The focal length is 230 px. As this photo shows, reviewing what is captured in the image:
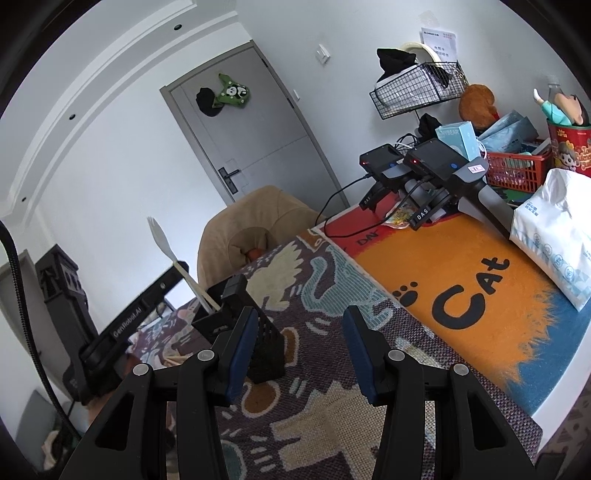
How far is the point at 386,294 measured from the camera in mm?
277

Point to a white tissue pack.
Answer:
(554,236)

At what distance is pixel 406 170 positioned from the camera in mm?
369

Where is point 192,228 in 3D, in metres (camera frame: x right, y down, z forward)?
(-0.878, -0.215, 1.721)

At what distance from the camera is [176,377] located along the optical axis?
2.62 inches

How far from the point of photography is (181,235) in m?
1.717

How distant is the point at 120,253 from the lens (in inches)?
64.02

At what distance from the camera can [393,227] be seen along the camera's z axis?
0.413m

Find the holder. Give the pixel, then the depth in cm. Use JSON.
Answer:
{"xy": [264, 343], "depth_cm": 25.1}

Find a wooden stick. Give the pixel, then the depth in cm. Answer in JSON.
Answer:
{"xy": [201, 294], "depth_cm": 20.4}

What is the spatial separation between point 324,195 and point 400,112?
54.81 inches

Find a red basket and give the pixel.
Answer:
(517, 170)

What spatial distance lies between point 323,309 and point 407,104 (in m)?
0.514

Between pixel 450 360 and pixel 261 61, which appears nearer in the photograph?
pixel 450 360

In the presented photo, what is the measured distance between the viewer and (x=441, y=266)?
27.4 centimetres

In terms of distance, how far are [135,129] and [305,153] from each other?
4.864 ft

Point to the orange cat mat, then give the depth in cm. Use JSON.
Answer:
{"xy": [462, 295], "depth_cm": 21.6}

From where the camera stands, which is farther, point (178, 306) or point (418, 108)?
point (178, 306)

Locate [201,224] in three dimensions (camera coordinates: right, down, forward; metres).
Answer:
(-0.799, -0.246, 1.727)

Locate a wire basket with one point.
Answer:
[417, 89]

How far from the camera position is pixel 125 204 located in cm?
150.2

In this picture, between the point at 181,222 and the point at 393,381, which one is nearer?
the point at 393,381

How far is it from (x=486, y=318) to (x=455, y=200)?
0.600 ft
